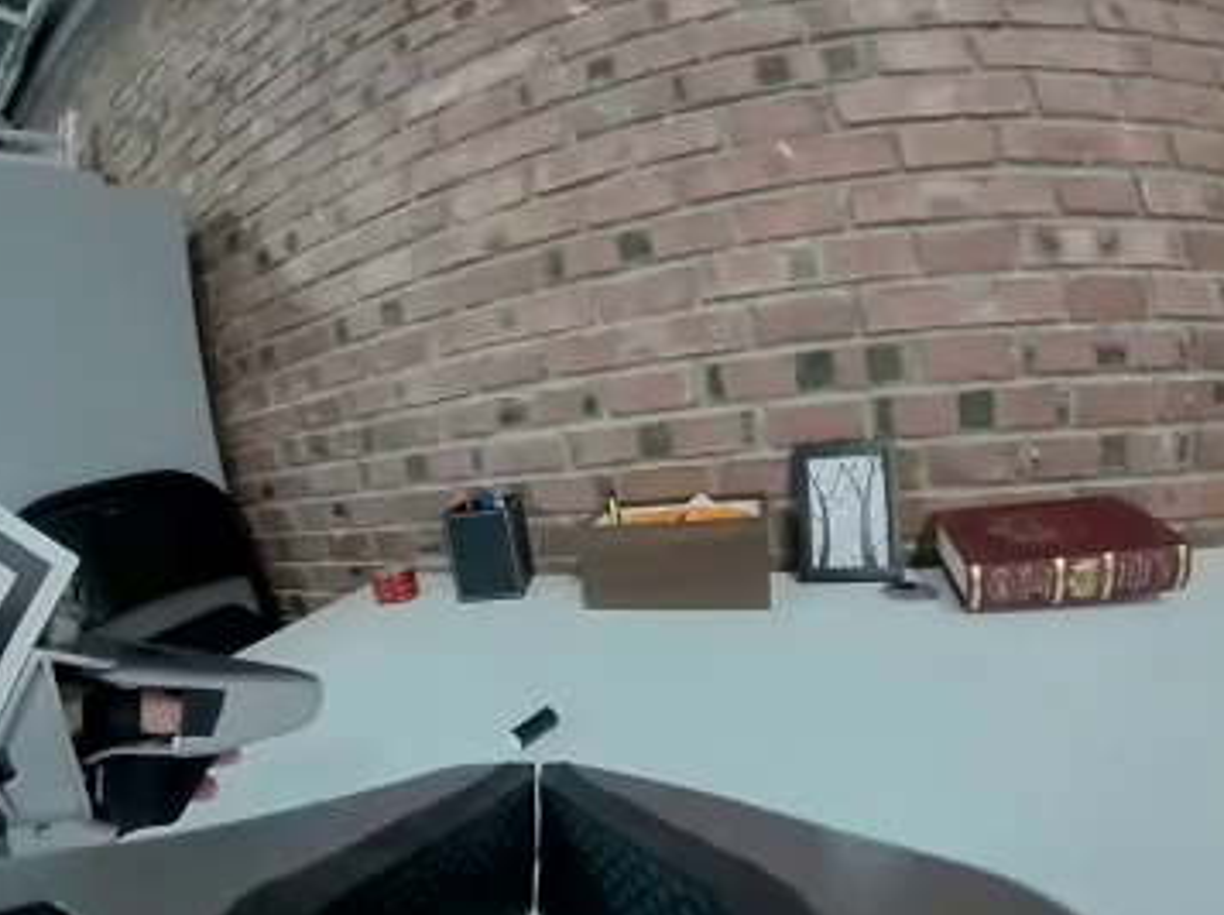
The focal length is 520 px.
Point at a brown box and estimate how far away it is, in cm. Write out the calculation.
Pixel: (629, 563)
Opposite edges: (581, 563), (769, 563)
Size in the image = 769 - 581 = 188 px
Real size ≈ 19.4 cm
Distance from the camera = focal length · real size / size in the image = 520 · 19.4 / 188 = 53.7 cm
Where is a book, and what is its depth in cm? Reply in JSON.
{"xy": [1002, 570], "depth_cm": 36.5}
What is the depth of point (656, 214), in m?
0.56
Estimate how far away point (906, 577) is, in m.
0.49
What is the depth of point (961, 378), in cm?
47.2
